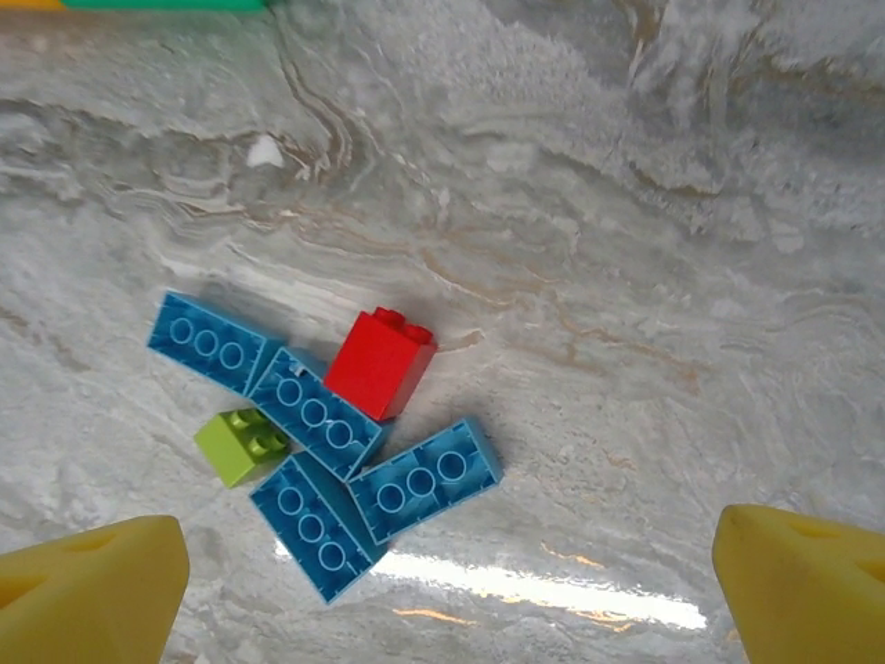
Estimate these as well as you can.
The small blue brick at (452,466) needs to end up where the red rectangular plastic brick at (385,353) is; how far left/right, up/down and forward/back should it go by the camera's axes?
30 mm to the left, 51 mm up and 6 mm back

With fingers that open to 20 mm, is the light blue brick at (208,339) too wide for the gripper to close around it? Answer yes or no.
yes

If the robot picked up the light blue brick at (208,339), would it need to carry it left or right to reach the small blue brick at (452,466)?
right

